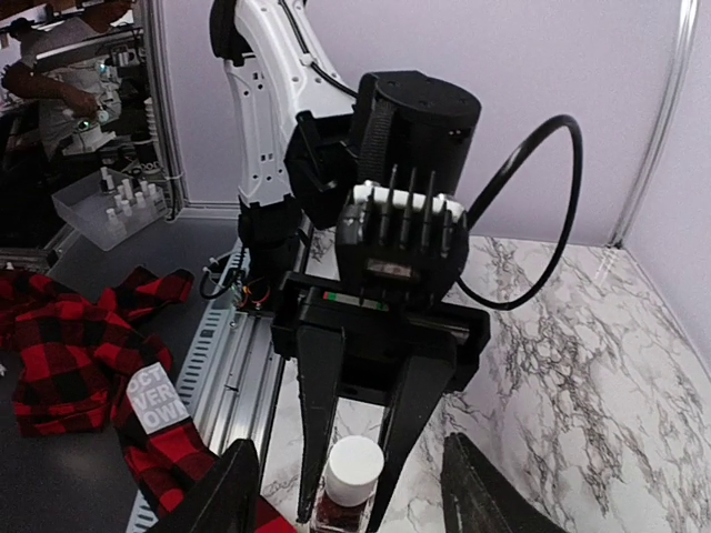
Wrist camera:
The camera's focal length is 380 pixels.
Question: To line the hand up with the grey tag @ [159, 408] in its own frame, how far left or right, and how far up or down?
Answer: You'd move 19.2 cm to the left and 19.6 cm down.

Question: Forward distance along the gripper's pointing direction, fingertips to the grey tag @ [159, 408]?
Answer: Something like 18.3 cm.

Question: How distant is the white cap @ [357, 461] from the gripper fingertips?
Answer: 0.7 cm away.

